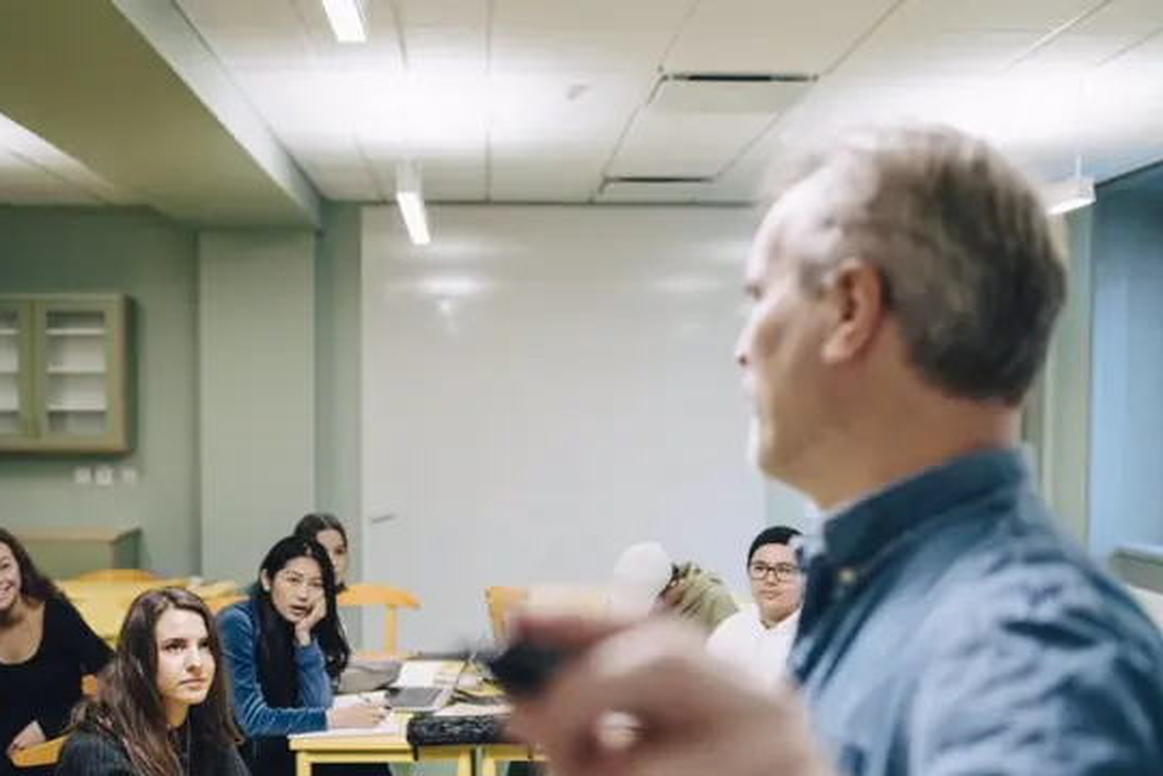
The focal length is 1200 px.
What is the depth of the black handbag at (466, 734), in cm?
324.2
